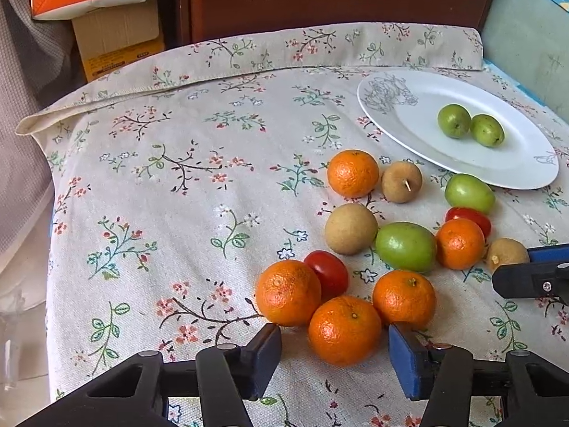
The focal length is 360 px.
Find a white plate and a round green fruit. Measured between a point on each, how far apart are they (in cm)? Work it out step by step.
White plate: at (402, 102), depth ~ 32.7 cm
Round green fruit: at (405, 245), depth ~ 18.8 cm
Offset across the image ~ 14.2 cm
Depth offset = 32.7 - 18.8 = 13.9 cm
Distance = sqrt(offset across the image**2 + depth offset**2) = sqrt(14.2**2 + 13.9**2) = 19.9 cm
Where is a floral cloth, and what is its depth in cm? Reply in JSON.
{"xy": [188, 163], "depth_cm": 23.9}
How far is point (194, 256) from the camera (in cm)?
19.1
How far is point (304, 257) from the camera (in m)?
0.201
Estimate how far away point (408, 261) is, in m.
0.188
